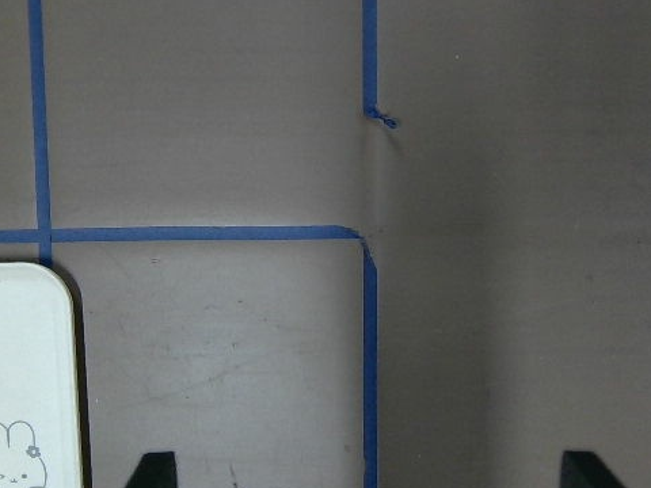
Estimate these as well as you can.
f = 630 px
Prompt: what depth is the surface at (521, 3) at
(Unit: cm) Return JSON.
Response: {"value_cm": 44.1}

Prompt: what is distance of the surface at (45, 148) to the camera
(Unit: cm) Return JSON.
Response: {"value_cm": 45.9}

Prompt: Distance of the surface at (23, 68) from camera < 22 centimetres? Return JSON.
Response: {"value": false}

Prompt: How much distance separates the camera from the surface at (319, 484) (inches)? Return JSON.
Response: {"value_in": 18.8}

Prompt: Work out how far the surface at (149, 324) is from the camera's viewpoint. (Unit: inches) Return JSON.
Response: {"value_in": 18.4}

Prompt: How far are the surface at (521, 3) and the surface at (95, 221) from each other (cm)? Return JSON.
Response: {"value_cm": 34.4}

